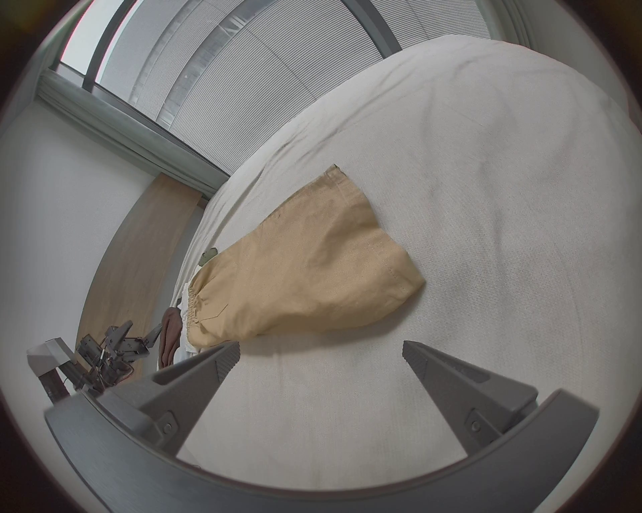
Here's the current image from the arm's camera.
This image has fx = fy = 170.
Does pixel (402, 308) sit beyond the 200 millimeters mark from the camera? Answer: No
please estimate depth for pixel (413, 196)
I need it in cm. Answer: 17.1 centimeters.
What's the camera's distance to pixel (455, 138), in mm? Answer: Pixel (455, 138) sits about 160 millimeters away.
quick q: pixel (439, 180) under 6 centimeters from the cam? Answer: No
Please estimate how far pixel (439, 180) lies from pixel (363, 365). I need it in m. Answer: roughly 0.204 meters
